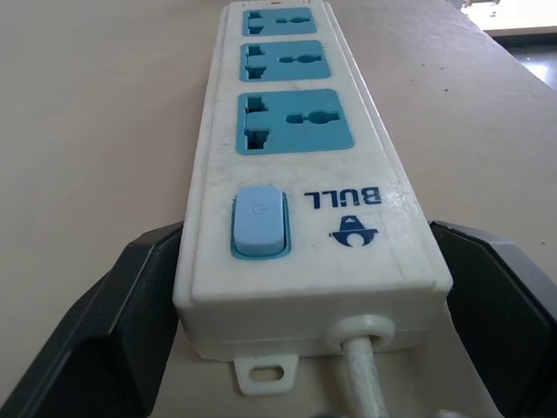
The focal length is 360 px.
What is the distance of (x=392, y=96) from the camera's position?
17.6 cm

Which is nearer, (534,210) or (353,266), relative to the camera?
(353,266)

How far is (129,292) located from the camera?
0.068m

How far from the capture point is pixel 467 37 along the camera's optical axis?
219mm

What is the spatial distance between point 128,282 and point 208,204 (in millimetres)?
25

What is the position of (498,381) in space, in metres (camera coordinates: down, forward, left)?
(0.034, 0.071, -0.044)

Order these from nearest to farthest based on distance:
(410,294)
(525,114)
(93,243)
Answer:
1. (410,294)
2. (93,243)
3. (525,114)

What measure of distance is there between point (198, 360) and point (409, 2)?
283 millimetres

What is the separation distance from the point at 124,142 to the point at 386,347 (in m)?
0.134

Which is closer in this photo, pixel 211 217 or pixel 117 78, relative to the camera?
pixel 211 217

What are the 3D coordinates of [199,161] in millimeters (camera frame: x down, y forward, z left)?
(-13, 97, 21)

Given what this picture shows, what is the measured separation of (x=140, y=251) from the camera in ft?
0.258

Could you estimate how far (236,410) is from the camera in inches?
3.30

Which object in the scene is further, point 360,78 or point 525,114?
point 525,114

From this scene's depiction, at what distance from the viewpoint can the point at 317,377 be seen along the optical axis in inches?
3.48

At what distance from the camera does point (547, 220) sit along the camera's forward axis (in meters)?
0.119

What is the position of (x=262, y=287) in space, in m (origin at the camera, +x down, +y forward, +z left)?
(0.015, 0.069, 0.003)

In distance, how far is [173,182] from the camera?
139 mm

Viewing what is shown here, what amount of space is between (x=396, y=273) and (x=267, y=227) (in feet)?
0.090

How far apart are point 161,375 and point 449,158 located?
127 mm

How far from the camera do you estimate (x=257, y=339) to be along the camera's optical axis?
81 mm

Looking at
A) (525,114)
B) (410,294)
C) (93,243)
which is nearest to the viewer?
(410,294)

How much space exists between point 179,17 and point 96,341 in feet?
0.856
